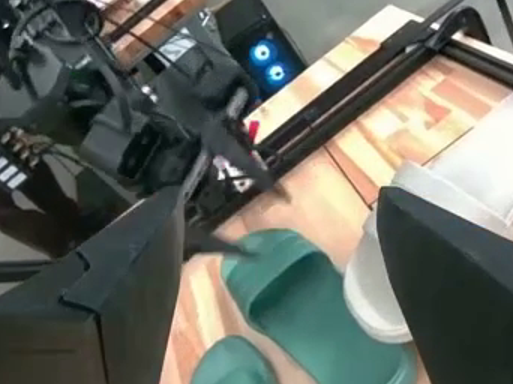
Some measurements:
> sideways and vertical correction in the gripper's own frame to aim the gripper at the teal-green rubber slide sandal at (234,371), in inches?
left 0.8 in and down 12.6 in
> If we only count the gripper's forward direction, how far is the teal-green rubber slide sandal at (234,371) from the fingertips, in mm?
245 mm
